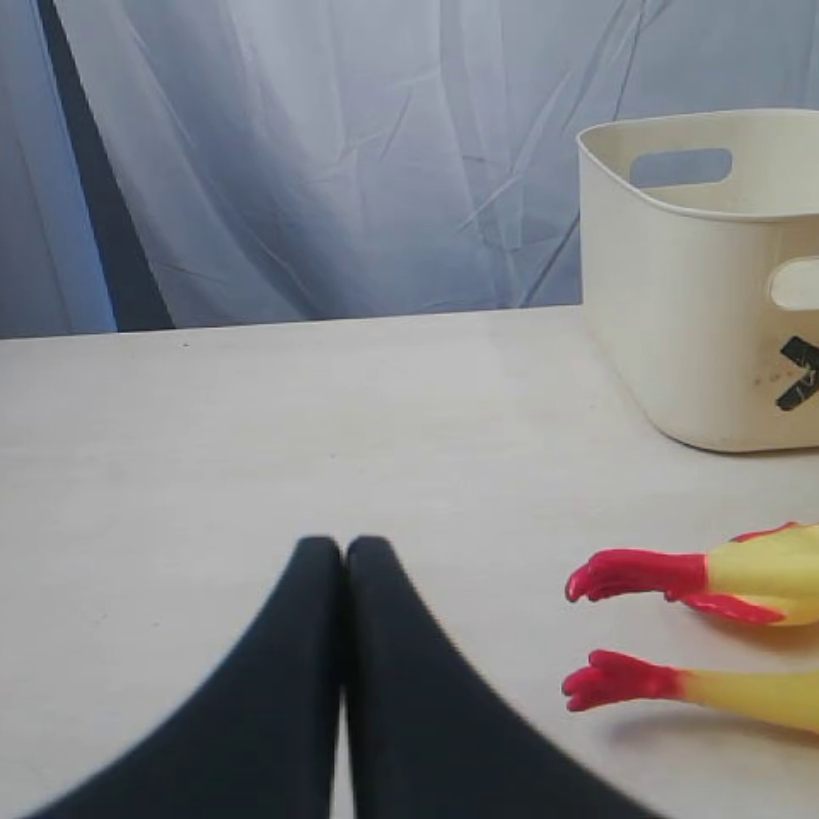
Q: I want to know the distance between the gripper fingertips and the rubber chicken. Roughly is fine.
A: It measures 0.31 m.
